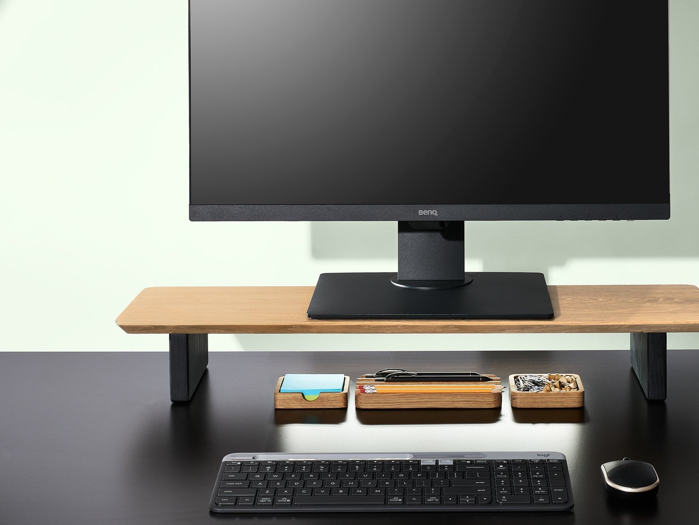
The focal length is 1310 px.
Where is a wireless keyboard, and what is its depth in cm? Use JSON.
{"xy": [392, 483], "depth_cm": 135.9}
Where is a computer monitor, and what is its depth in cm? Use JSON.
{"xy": [430, 94], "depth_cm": 158.2}
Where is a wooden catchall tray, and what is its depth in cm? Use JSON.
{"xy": [428, 398], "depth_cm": 158.6}
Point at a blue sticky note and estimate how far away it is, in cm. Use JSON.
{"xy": [312, 384], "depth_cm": 161.2}
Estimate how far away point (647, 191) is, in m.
1.595
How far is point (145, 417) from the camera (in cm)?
156.5
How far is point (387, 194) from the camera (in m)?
1.591
